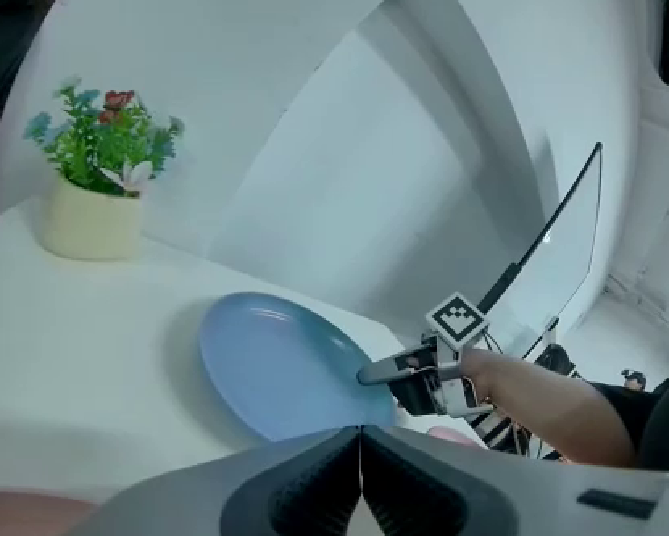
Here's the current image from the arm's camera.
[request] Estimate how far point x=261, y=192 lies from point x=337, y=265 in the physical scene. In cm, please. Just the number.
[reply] 30.8
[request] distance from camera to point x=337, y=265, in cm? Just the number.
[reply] 75.2
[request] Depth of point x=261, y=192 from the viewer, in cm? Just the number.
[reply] 56.7
